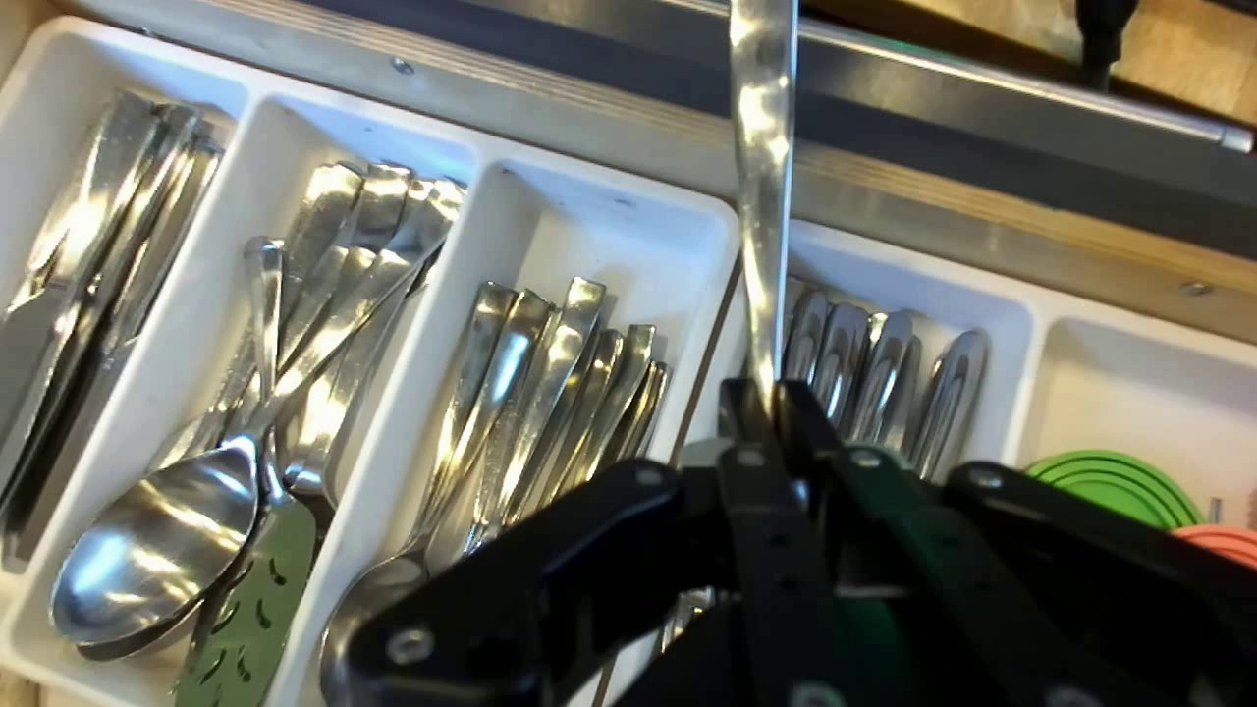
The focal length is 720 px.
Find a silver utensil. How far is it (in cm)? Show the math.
Pixel: (888, 389)
Opposite edges: (863, 374), (915, 384)
Size in the image = √((915 − 863)² + (384 − 374)²) = 53 px
True size ≈ 2.4 cm
Depth = focal length × true size ÷ size in the image = 720 × 2.4 ÷ 53 = 32.6 cm
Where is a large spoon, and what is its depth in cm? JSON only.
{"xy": [159, 546], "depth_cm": 30.4}
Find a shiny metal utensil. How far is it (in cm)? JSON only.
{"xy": [940, 435], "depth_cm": 31.5}
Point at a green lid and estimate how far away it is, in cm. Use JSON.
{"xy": [1120, 482], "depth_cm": 31.4}
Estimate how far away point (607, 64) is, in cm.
27.3
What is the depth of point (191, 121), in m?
0.372
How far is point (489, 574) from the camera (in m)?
0.096
